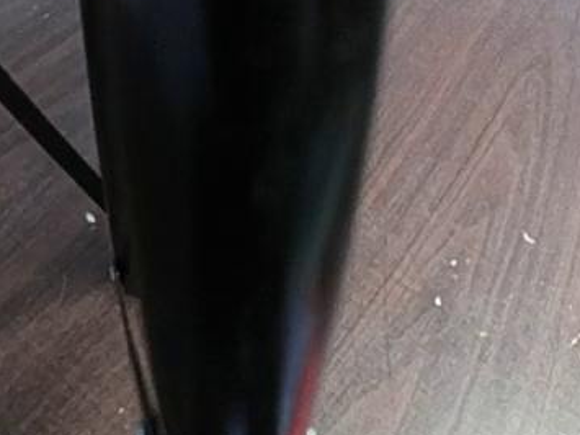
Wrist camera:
Query: Distance from camera: which is greater, point [461, 92] or point [428, 416]?
Result: Point [461, 92] is further.
Query: What depth does the camera see point [360, 306] at? Round it.
Result: Somewhere near 22 cm.
Query: Find the real distance, not the image one, between point [428, 416] and point [507, 342]. Round it.
Result: Best guess: 5 cm.
Query: How far into the scene is point [368, 260], counting from the camera? Round it.
Result: Estimated at 24 cm.
Query: Tell me how far into the scene point [505, 383] sits, measured from the camera. Round it.
Result: That's 22 cm.
Query: How long would a straight line from point [461, 92] to point [368, 260] be? Round it.
Result: That's roughly 13 cm.
Query: What's the camera depth reading for point [420, 26]? Round it.
Result: About 33 cm.
Query: How far is point [507, 342] from where the picture was taken? Round it.
Result: Its depth is about 23 cm.
